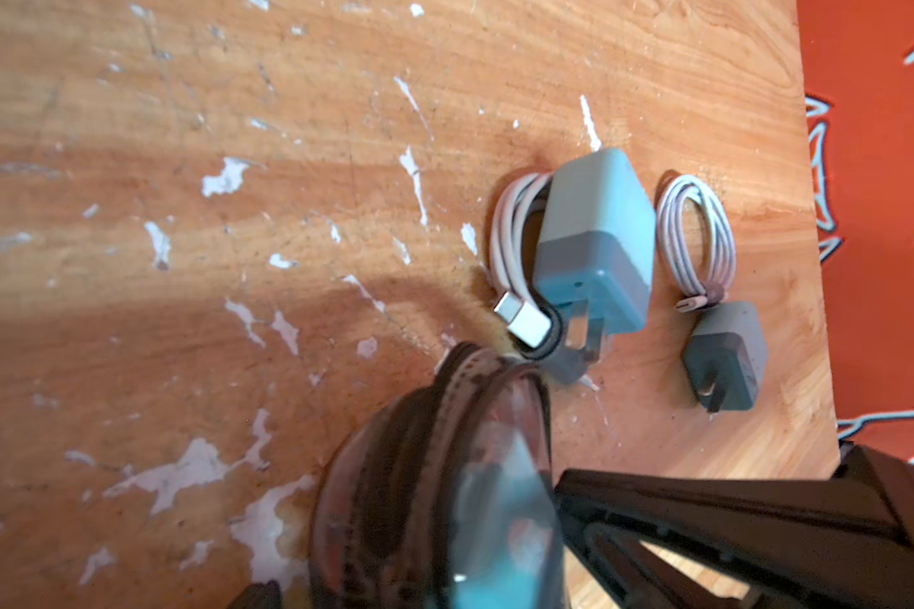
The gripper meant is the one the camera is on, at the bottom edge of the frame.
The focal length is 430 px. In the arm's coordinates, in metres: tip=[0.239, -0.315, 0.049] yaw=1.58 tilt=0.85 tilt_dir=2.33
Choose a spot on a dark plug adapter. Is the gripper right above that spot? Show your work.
Dark plug adapter: at (727, 347)
Where the gripper would land: (383, 563)
Error right in the image ~ 0.180 m
Error up in the image ~ 0.065 m
Image right, in the arm's axes = (cos(yaw), sin(yaw)) = (cos(1.58), sin(1.58)) = (-0.009, 1.000)
Image up, in the arm's axes = (-sin(yaw), cos(yaw)) = (-1.000, -0.009)
Move = error right * image right + error up * image up = 0.180 * (-0.009, 1.000) + 0.065 * (-1.000, -0.009) = (-0.067, 0.179) m
New position = tip + move = (0.239, -0.315) + (-0.067, 0.179) = (0.172, -0.136) m
Length of the move = sqrt((-0.067)**2 + 0.179**2) = 0.191 m
Lined up (within 0.02 m)? 0.191 >= 0.02, so no
